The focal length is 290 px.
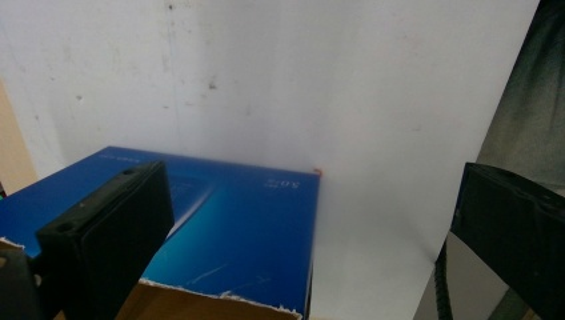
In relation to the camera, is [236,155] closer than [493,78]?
No

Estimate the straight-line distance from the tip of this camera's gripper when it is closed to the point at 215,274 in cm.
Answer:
10.3

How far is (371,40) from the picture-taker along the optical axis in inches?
9.52

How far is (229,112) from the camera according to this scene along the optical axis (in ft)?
0.95

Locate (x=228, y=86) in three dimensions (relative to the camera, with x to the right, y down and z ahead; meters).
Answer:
(-0.052, -0.071, 0.278)

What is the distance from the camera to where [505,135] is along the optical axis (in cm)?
37.3

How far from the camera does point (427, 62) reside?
24.2 centimetres

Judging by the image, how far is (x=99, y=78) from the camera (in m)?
0.30

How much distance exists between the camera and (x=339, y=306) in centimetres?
38.2

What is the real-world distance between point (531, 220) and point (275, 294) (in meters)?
0.14

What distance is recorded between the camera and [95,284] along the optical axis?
0.201 feet

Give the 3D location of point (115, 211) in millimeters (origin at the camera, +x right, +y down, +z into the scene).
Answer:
(-39, 12, 67)

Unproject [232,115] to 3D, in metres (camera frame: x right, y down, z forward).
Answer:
(-0.050, -0.045, 0.290)

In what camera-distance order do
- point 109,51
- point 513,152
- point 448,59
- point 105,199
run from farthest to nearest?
point 513,152
point 109,51
point 448,59
point 105,199

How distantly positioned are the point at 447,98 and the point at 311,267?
187 millimetres

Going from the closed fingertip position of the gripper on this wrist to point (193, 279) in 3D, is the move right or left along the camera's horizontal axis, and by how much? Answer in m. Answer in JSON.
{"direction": "left", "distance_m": 0.063}

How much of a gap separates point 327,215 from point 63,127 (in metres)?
0.32

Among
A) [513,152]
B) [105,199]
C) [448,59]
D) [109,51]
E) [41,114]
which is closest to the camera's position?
[105,199]

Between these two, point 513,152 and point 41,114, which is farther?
point 513,152

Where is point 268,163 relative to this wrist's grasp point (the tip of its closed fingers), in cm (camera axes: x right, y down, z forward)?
(-2.5, -0.4, 19.3)

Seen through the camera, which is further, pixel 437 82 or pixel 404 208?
pixel 404 208

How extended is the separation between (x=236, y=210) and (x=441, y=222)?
21.8 centimetres

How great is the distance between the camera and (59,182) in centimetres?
25.6

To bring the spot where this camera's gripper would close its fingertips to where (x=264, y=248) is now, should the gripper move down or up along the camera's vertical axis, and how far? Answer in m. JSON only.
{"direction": "down", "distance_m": 0.053}

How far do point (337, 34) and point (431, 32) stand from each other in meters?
0.07

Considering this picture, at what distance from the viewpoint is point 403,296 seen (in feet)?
1.17

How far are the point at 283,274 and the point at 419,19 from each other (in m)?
0.22
